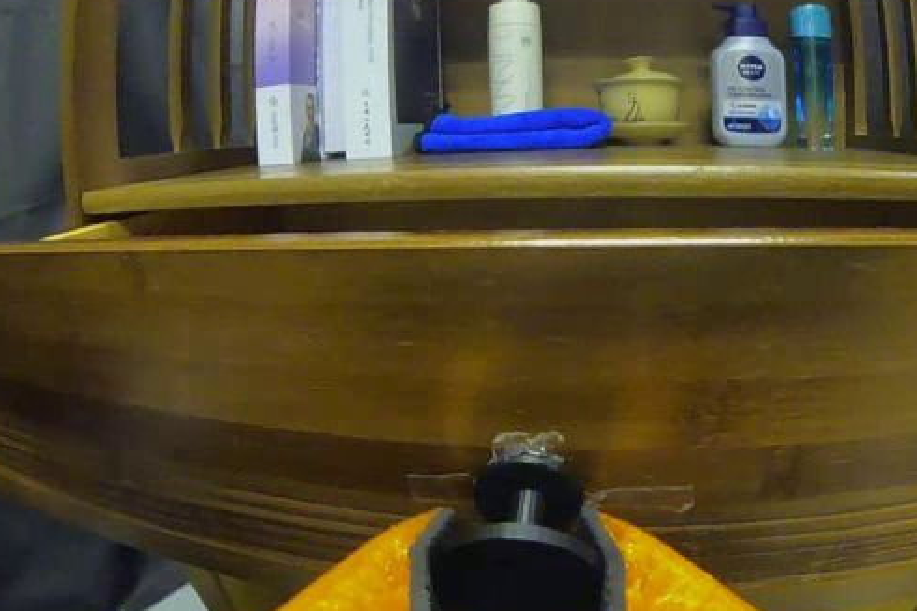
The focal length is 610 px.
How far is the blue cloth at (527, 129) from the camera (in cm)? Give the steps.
Real size ≈ 13.4 cm
Endpoints: (422, 133), (611, 127)
Size in pixels = √((611 - 422)² + (133 - 127)²) = 189 px
Depth = focal length · real size / size in pixels = 610 · 13.4 / 189 = 43.2 cm
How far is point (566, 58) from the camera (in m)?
0.547
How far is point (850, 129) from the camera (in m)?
0.514
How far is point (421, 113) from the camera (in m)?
0.468
